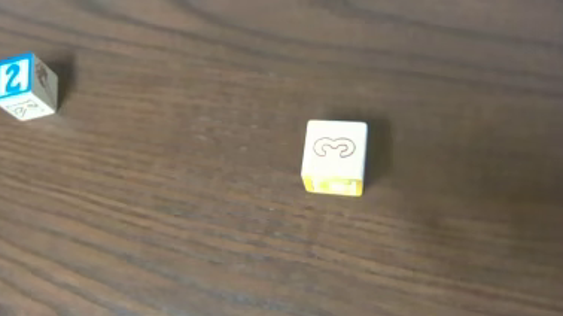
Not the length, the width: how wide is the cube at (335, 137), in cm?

2.9

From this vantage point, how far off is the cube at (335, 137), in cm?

24.1

